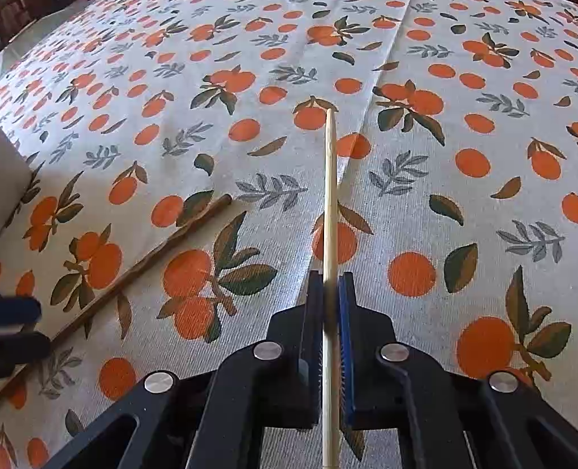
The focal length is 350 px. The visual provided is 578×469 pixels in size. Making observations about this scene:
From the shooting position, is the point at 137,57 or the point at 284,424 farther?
the point at 137,57

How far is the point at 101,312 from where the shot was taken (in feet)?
0.52

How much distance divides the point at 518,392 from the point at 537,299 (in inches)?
3.43

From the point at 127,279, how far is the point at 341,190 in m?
0.12

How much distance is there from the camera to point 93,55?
354mm

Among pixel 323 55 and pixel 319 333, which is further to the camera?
pixel 323 55

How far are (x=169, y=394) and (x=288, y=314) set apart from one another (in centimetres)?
4.3

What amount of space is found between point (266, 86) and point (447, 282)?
182 mm

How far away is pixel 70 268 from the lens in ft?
0.58

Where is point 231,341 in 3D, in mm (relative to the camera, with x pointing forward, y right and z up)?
(142, -25, -45)

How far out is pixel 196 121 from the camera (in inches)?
8.96

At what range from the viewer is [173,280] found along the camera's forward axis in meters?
0.16

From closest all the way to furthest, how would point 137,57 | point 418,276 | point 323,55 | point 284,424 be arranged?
1. point 284,424
2. point 418,276
3. point 323,55
4. point 137,57

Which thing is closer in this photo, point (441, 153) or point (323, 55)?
point (441, 153)

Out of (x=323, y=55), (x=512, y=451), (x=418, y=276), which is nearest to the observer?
(x=512, y=451)

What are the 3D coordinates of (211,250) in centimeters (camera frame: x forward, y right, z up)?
(16.8, -3.8, -0.8)

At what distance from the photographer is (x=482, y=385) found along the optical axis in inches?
2.66

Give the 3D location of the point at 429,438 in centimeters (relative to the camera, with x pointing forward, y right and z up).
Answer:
(5.4, 2.5, -3.9)

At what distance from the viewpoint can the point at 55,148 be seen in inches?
9.81

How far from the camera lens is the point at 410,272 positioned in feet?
0.47

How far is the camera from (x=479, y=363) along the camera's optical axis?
117 mm

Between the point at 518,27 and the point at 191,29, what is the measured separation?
357 millimetres

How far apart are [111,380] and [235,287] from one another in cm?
7.7
